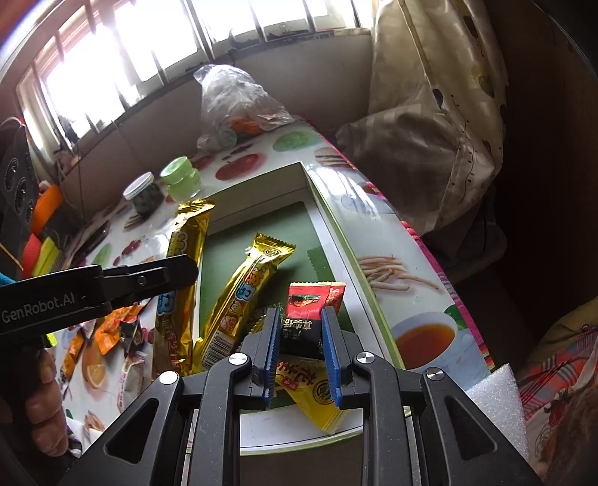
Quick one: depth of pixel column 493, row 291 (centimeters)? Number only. 51.1
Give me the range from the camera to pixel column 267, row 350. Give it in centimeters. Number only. 8.5
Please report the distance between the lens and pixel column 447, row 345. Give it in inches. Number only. 4.5
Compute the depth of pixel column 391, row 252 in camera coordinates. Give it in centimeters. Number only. 17.3
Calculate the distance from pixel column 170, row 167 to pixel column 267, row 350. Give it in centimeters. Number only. 34.0
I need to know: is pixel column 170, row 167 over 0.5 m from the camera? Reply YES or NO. NO
